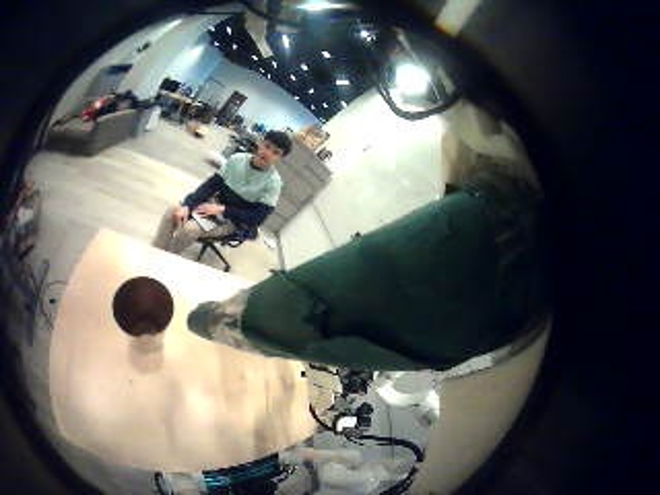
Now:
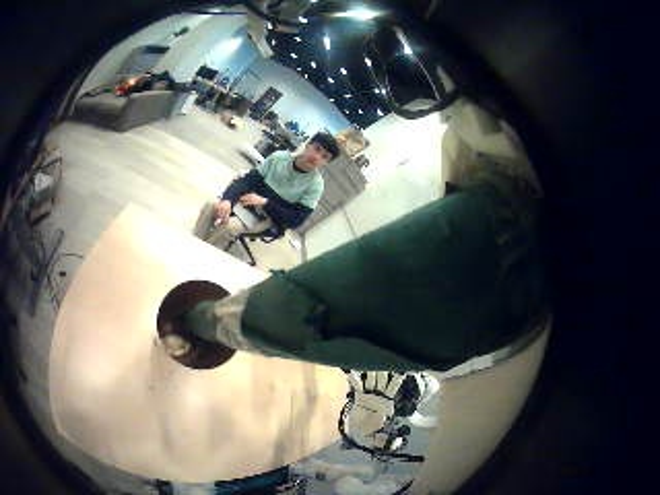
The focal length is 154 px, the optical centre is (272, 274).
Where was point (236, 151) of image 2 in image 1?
[203, 160]
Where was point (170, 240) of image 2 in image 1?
[136, 255]
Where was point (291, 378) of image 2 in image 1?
[263, 367]
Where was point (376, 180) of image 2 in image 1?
[341, 171]
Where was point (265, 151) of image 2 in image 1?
[230, 156]
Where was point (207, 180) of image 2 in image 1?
[175, 192]
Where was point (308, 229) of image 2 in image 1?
[282, 227]
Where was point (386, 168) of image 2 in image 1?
[350, 157]
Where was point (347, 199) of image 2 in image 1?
[314, 192]
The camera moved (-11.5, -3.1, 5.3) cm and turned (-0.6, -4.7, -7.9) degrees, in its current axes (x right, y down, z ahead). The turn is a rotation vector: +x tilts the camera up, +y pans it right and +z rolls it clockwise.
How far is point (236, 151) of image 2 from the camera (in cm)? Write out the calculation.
Match in image 1: (203, 160)
Lens distortion: too large to triangulate
Depth by eye: about 237.5 cm
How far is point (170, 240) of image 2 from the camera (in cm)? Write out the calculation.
Match in image 1: (136, 255)
Lens distortion: too large to triangulate
Depth by eye: about 41.9 cm
